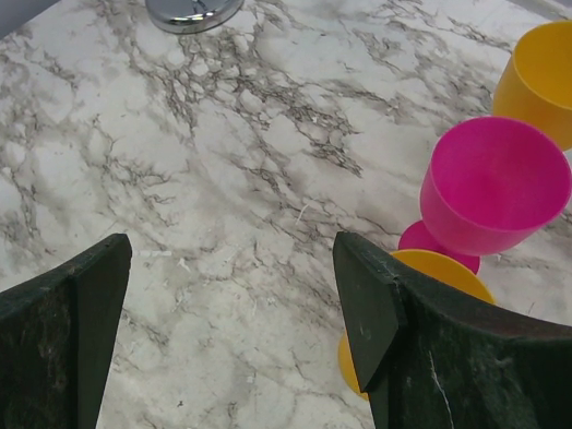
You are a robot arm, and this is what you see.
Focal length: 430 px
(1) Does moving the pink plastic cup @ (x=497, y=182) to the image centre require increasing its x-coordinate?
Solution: no
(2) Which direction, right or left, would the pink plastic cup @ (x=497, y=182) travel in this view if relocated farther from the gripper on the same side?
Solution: right
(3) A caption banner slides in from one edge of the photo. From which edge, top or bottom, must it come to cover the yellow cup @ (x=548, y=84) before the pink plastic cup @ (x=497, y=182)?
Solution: top
